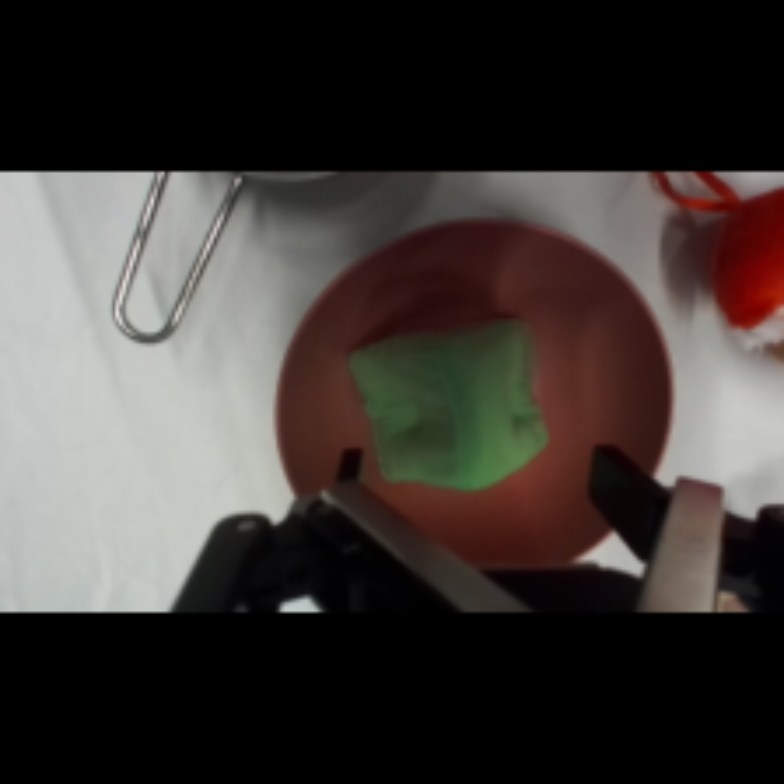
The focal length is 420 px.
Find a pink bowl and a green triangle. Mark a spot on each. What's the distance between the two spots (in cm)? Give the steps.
Pink bowl: pixel (603, 323), depth ≈ 19.5 cm
Green triangle: pixel (453, 407), depth ≈ 20.5 cm
Gap across the image ≈ 7.9 cm
Depth gap = 20.5 - 19.5 = 1.0 cm
Total distance = sqrt(gap across the image^2 + depth gap^2) = sqrt(7.9^2 + 1.0^2) = 8.0 cm
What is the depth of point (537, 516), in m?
0.23
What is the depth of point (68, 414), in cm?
24.4
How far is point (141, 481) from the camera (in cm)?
25.8
